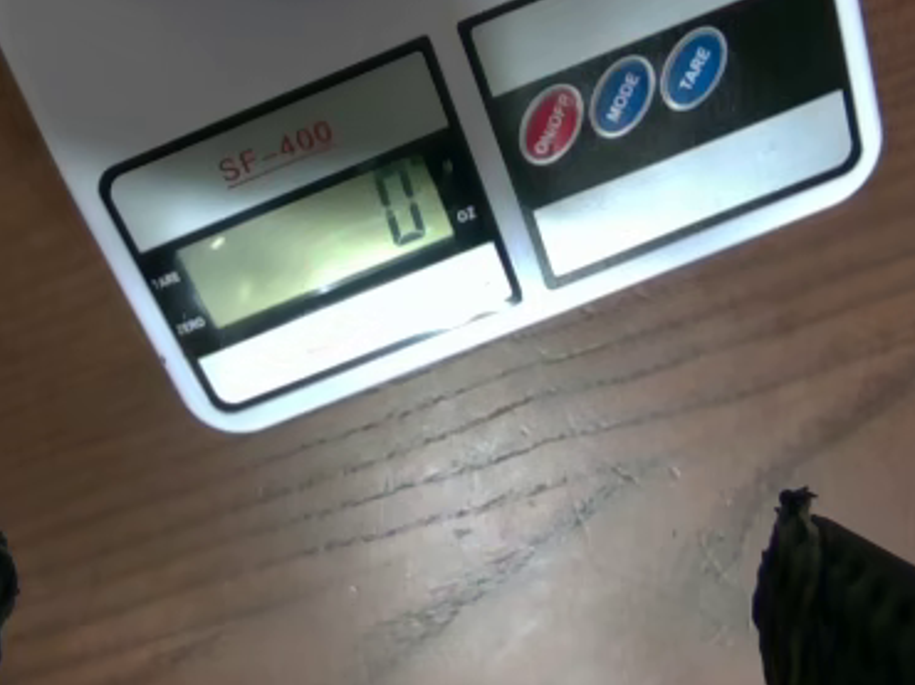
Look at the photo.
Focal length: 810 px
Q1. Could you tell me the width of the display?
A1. 0.7 in

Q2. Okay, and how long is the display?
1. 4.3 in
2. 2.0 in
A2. 2.

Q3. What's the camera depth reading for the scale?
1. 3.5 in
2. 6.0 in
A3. 2.

